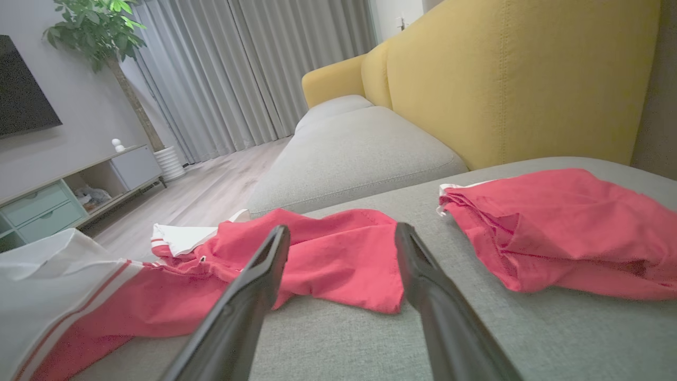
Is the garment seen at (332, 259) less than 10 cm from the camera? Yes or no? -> no
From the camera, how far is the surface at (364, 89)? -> 242.1 cm
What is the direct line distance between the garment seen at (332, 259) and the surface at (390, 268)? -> 5.5 cm
